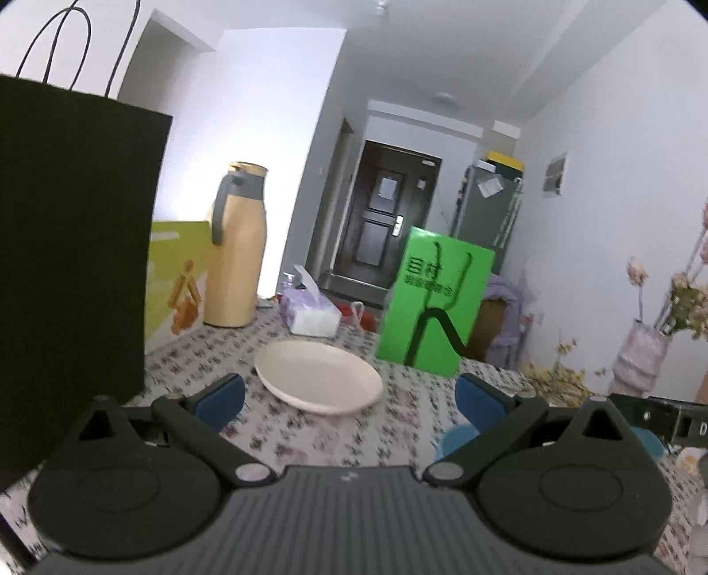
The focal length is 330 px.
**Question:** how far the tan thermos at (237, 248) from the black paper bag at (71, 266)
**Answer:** 39.0 cm

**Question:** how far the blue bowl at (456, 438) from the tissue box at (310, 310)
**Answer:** 42.7 cm

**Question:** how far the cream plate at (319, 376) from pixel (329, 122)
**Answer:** 316.9 cm

